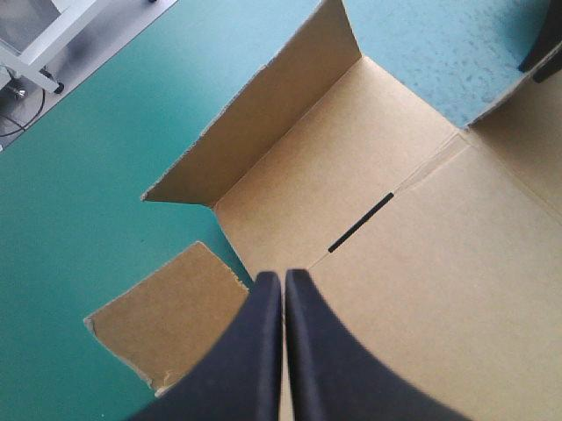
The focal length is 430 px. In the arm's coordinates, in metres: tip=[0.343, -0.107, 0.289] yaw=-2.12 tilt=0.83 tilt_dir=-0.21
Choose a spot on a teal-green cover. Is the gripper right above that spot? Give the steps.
Teal-green cover: pixel (97, 184)
Where the gripper would land: (388, 344)
Error right in the picture ≈ -0.275 m
Error up in the picture ≈ 0.171 m
Picture right, in the arm's axes = (cos(yaw), sin(yaw)) = (cos(-2.12), sin(-2.12)) = (-0.522, -0.853)
Picture up, in the arm's axes = (-sin(yaw), cos(yaw)) = (0.853, -0.522)
Move = error right × picture right + error up × picture up = -0.275 × (-0.522, -0.853) + 0.171 × (0.853, -0.522) = (0.289, 0.145) m
Goal = tip + move = (0.343, -0.107) + (0.289, 0.145) = (0.632, 0.038) m
Distance to move = √(0.289² + 0.145²) = 0.323 m
Lined up (within 0.02 m)? 0.323 ≥ 0.02, so no
